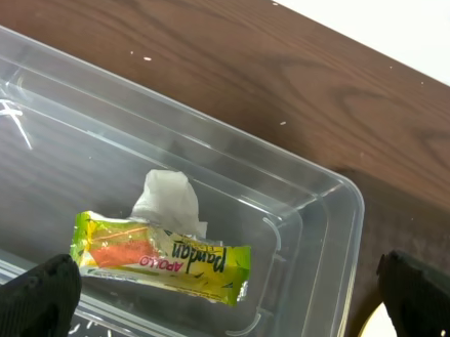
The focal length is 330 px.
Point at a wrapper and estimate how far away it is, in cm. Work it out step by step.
Pixel: (123, 249)
Edge pixels: (73, 239), (248, 275)
Apparent size = sqrt((248 - 73)^2 + (275 - 239)^2) = 179 px
Physical size ≈ 13.6 cm
Distance = focal length * physical size / apparent size = 330 * 13.6 / 179 = 25.1 cm
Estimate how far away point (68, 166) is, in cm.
29.6
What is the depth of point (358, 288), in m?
0.306
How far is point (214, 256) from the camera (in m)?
0.249
